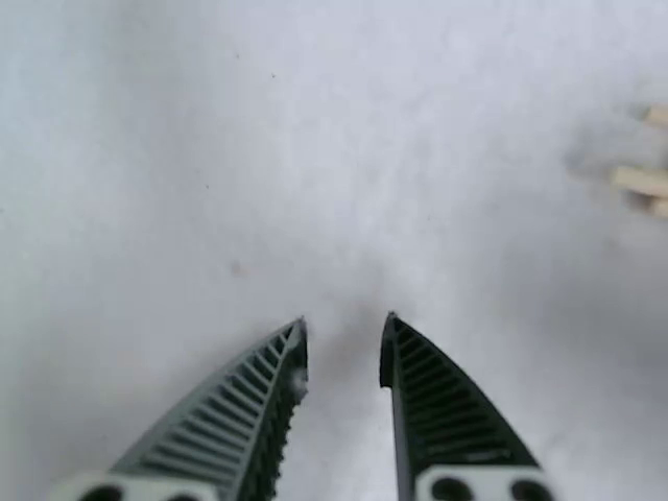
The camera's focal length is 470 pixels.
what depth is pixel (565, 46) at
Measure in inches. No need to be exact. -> 6 inches
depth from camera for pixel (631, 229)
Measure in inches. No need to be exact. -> 5 inches
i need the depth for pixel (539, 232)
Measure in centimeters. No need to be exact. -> 14 centimeters
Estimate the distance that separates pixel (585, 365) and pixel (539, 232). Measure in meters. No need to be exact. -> 0.04 meters
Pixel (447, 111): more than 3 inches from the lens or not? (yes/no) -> Yes
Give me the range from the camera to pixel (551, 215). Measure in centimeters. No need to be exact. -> 14 centimeters
